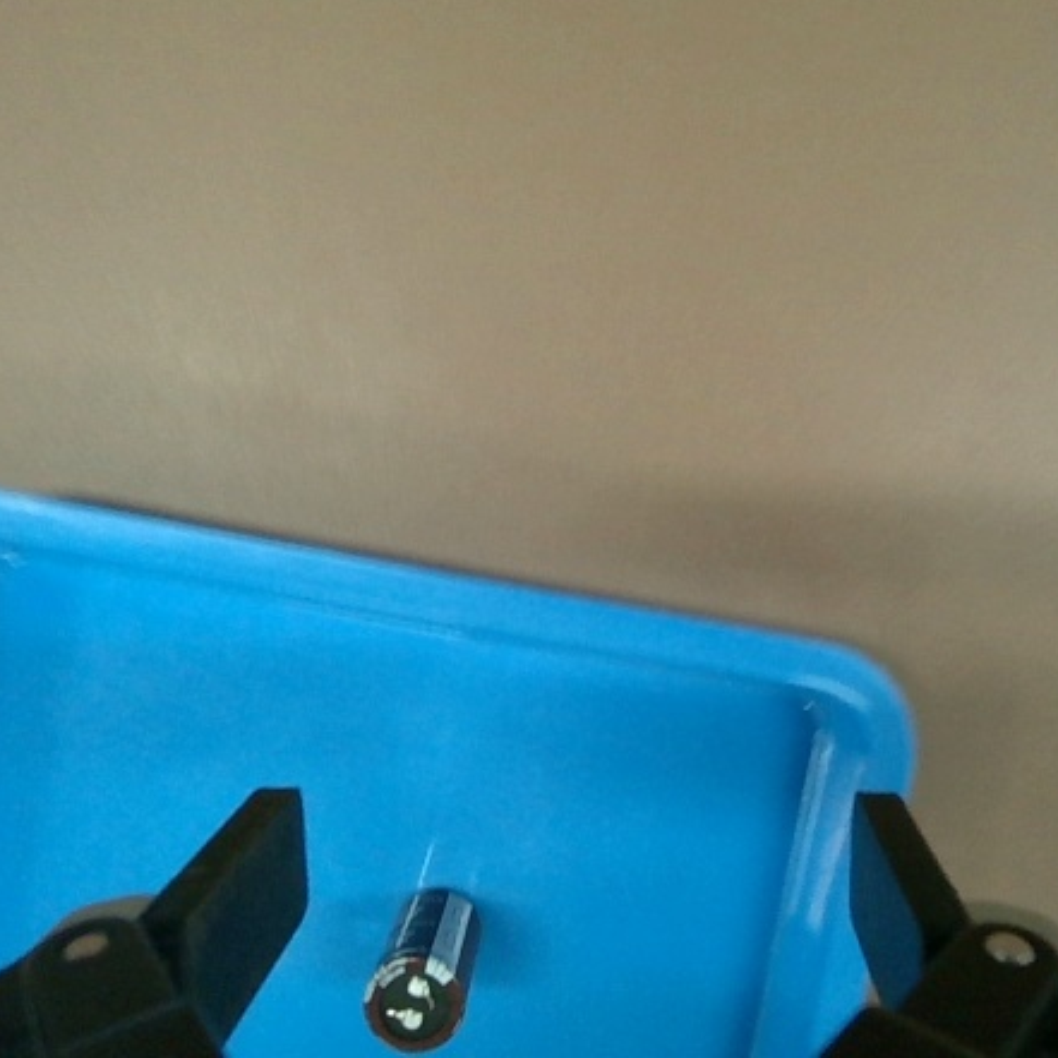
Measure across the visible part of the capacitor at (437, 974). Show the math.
Real size ≈ 2.8 cm
Edges: (387, 951), (470, 990)
Size in the image = sqrt((470 - 387)^2 + (990 - 951)^2) = 92 px
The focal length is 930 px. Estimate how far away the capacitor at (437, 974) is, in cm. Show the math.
Depth = focal length * real size / size in the image = 930 * 2.8 / 92 = 28.3 cm
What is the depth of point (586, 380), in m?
0.32
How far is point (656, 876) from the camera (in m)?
0.33
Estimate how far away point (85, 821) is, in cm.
31.2
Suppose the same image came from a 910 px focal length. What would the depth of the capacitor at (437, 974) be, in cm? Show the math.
Depth = focal length * real size / size in the image = 910 * 2.8 / 92 = 27.7 cm
